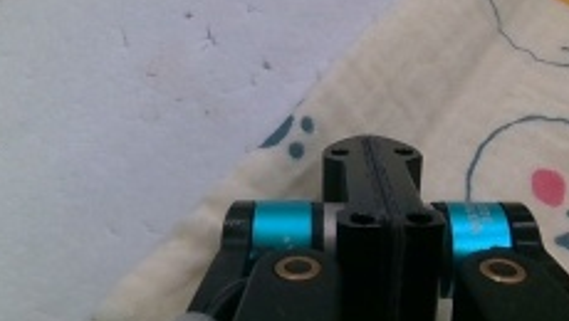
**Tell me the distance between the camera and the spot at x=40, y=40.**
13.6 cm.

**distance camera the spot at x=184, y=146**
12.2 cm.

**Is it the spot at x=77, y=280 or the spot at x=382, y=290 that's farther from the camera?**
The spot at x=77, y=280.

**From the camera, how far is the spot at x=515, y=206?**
8.0 cm.

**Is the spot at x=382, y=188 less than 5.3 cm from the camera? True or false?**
False.

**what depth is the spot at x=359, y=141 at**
9.9 cm.

